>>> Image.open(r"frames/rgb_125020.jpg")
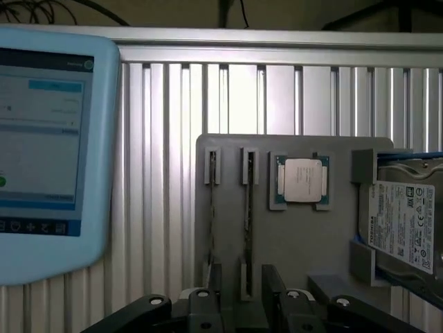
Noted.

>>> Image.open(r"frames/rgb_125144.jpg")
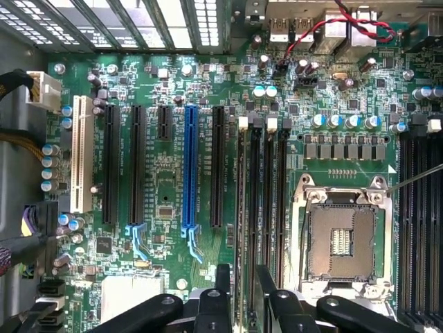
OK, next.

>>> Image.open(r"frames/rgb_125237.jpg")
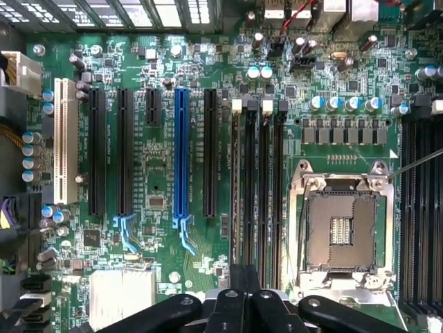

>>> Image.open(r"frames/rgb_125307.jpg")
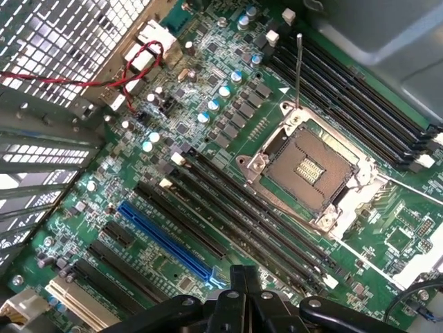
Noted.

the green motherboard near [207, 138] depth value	0.222 m
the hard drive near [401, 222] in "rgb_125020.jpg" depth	0.215 m
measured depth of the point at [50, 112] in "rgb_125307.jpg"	0.174 m
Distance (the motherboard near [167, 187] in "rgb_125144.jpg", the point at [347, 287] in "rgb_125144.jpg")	0.158 m
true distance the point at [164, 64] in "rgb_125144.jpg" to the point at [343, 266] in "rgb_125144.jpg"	0.209 m
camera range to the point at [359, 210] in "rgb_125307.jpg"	0.215 m
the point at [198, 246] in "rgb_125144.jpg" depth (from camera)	0.211 m
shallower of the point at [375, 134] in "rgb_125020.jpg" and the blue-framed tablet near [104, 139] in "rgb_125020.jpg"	The blue-framed tablet near [104, 139] in "rgb_125020.jpg"
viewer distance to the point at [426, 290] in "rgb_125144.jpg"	0.206 m
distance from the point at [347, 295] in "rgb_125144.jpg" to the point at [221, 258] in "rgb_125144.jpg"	0.099 m
